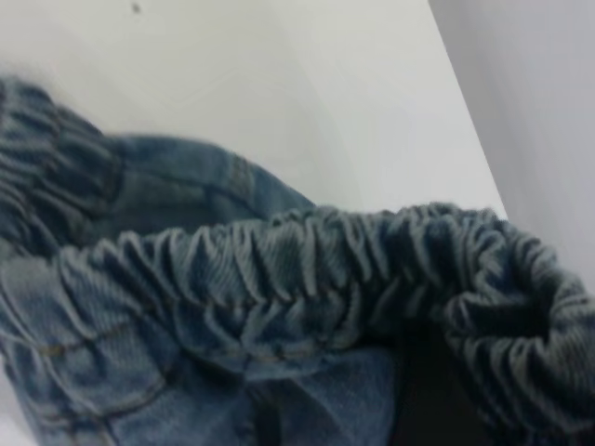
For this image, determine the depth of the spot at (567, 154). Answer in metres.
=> Around 0.406 m.
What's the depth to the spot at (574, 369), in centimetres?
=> I'd estimate 10.2 cm.
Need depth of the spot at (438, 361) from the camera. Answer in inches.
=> Roughly 4.2 in.
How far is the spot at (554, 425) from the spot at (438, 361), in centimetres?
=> That's roughly 2.4 cm.
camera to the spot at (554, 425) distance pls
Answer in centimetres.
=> Depth: 10.6 cm.
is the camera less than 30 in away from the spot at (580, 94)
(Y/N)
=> Y
